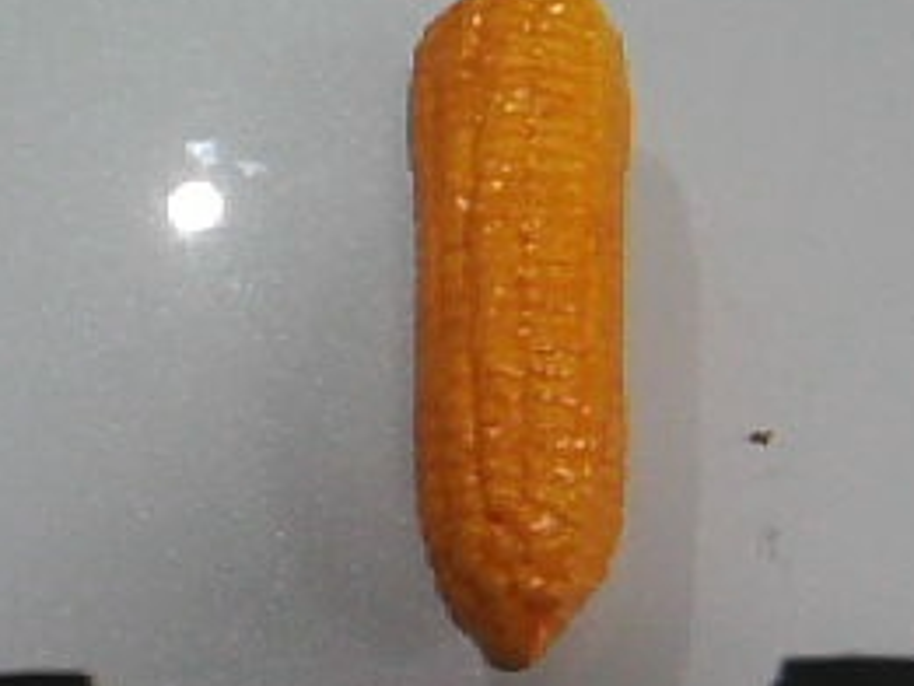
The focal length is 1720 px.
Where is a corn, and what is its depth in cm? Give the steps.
Pixel: (520, 68)
Opposite edges: (418, 325), (621, 325)
Size in the image = 621 − 418 = 203 px
Physical size ≈ 3.7 cm
Distance from the camera = focal length × physical size ÷ size in the image = 1720 × 3.7 ÷ 203 = 31.3 cm
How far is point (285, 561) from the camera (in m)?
0.342
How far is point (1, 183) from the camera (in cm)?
38.8
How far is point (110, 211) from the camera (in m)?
0.381
